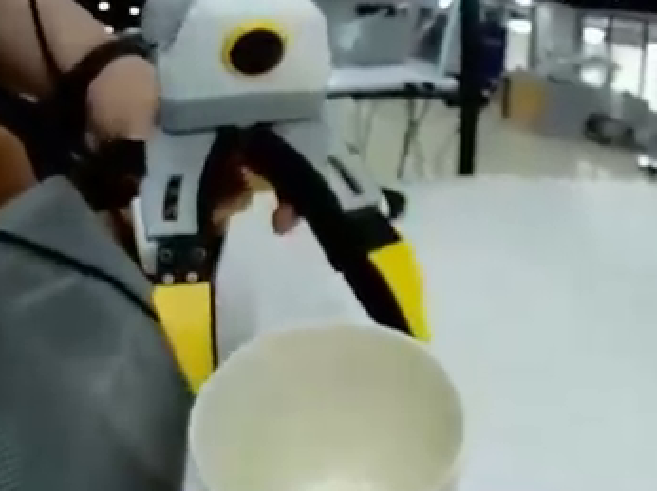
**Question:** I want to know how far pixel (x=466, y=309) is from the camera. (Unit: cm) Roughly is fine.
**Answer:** Approximately 31 cm.

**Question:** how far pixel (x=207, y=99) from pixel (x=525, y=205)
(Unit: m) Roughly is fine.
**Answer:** roughly 0.46 m

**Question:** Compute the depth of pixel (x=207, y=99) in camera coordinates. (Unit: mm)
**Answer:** 161 mm or so.

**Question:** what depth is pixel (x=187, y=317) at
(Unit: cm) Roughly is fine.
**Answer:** Around 13 cm.

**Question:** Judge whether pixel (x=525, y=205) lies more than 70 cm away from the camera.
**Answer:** No.

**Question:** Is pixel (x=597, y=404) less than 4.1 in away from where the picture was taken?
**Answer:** No.

